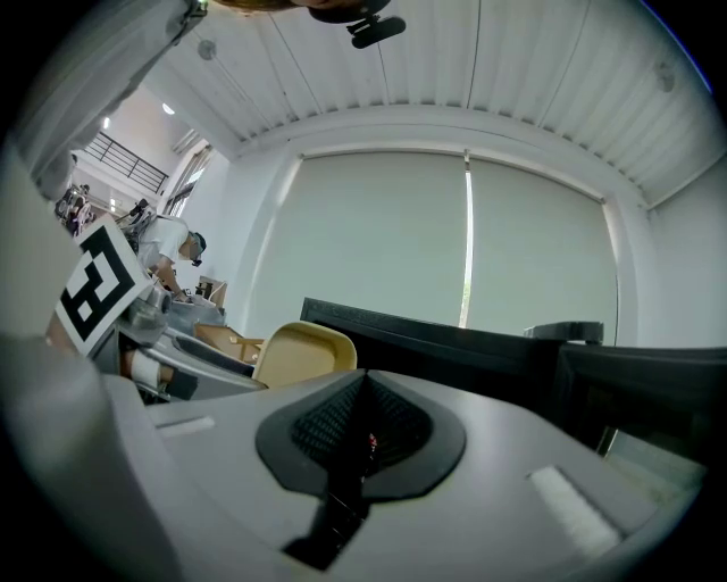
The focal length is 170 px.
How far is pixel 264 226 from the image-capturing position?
4.829 ft

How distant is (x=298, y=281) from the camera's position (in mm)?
1351

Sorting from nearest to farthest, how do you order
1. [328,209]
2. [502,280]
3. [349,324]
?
[349,324] < [502,280] < [328,209]

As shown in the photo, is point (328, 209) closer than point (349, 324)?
No

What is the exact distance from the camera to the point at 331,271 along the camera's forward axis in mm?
1298

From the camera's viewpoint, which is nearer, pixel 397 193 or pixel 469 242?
pixel 469 242

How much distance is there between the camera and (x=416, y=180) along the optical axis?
1284 mm

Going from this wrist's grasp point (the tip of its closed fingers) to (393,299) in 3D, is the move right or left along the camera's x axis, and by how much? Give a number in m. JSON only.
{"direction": "right", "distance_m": 0.205}

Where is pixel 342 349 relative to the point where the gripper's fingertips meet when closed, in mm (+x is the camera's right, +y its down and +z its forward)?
(-19, 21, 89)

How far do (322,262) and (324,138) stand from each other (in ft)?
4.54

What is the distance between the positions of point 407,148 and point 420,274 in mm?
1252

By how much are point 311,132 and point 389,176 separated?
1.05m

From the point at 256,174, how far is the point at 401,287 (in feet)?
6.59

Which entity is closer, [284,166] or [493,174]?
[493,174]

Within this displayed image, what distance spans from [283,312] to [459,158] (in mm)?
2076

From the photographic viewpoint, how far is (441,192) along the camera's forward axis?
1215 millimetres

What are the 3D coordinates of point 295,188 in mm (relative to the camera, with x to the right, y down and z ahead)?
(-718, -1037, 1577)

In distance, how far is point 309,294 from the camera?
4.279 feet

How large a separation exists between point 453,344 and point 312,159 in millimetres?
2192

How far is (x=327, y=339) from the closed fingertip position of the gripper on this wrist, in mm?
96

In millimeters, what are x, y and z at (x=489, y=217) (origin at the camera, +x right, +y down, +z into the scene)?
(955, -534, 1094)

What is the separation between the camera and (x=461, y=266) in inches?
42.81

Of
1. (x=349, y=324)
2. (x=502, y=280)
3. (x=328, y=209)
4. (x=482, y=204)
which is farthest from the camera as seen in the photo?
(x=328, y=209)

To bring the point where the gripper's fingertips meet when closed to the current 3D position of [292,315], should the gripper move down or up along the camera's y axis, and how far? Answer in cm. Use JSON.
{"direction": "down", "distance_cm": 17.4}

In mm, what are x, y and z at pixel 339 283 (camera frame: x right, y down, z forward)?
(-190, -27, 1265)

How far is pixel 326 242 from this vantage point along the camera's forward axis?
1.36 meters

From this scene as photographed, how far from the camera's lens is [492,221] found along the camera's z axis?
42.68 inches
